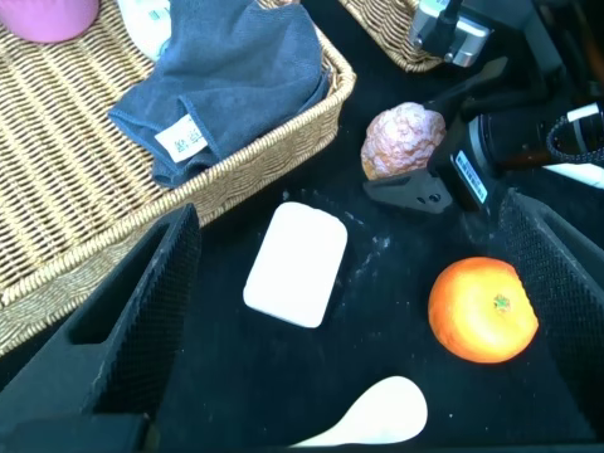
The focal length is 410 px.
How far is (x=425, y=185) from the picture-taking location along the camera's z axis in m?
0.280

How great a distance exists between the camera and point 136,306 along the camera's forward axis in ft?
0.275

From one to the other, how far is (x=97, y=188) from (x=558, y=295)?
1.032 ft

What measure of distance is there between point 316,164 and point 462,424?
0.231 meters

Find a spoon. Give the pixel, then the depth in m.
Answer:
[376,413], 0.277 m

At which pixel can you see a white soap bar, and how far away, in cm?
(297,262), 29.6 cm

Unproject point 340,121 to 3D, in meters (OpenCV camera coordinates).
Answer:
(0.035, -0.096, 0.370)

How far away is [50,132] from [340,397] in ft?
0.990

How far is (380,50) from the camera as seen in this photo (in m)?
0.405

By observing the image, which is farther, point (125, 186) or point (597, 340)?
point (125, 186)

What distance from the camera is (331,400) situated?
28.4cm

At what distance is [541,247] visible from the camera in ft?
0.316

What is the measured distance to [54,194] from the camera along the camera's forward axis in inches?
12.23

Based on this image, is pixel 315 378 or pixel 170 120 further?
pixel 170 120

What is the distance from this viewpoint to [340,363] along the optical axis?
29.4 centimetres

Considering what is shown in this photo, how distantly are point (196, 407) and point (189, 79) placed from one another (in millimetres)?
246

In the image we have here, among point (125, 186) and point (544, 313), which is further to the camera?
point (125, 186)

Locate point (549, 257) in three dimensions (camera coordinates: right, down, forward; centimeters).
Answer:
(5.8, 0.7, 9.3)

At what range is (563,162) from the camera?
231 millimetres
